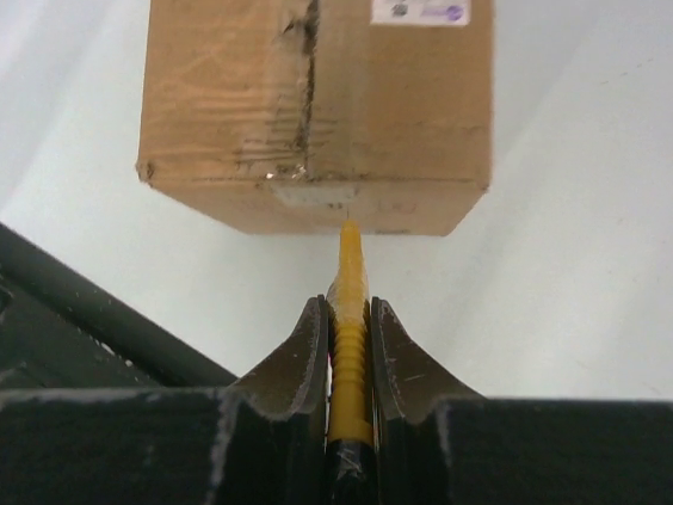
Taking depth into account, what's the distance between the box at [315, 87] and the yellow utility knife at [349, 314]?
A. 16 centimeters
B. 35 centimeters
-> A
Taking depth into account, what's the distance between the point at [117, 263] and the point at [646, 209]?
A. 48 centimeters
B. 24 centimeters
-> A
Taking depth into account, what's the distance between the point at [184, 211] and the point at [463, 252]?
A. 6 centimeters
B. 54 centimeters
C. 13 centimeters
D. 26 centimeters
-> D
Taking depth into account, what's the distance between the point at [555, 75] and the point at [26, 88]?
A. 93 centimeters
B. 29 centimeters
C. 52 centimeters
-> C
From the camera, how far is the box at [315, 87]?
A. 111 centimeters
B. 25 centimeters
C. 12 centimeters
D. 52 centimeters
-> B
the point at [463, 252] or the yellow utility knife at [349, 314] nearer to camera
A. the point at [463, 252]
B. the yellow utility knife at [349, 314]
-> B
